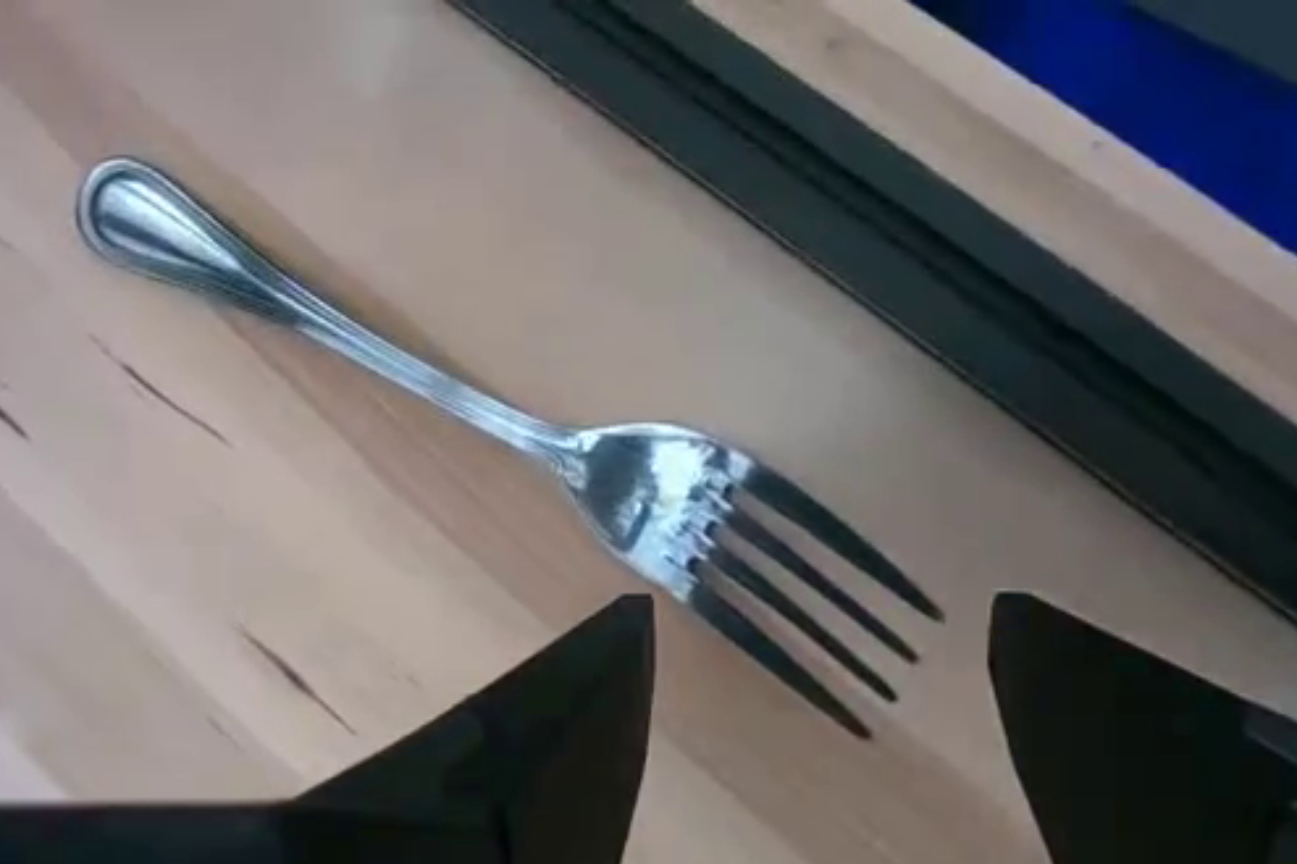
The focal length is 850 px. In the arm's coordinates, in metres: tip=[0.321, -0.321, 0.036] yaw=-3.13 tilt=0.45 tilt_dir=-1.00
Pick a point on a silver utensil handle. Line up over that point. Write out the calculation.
Silver utensil handle: at (153, 232)
Where the gripper would land: (858, 593)
Error right in the picture ≈ -0.143 m
Error up in the picture ≈ 0.071 m
Picture right, in the arm's axes = (cos(yaw), sin(yaw)) = (cos(-3.13), sin(-3.13)) = (-1.000, -0.012)
Picture up, in the arm's axes = (-sin(yaw), cos(yaw)) = (0.012, -1.000)
Move = error right · picture right + error up · picture up = -0.143 · (-1.000, -0.012) + 0.071 · (0.012, -1.000) = (0.144, -0.069) m
Target = tip + move = (0.321, -0.321) + (0.144, -0.069) = (0.465, -0.390) m
Distance to move = √(0.144² + (-0.069)²) = 0.160 m
Lined up already (within 0.02 m)? 0.160 ≥ 0.02, so no
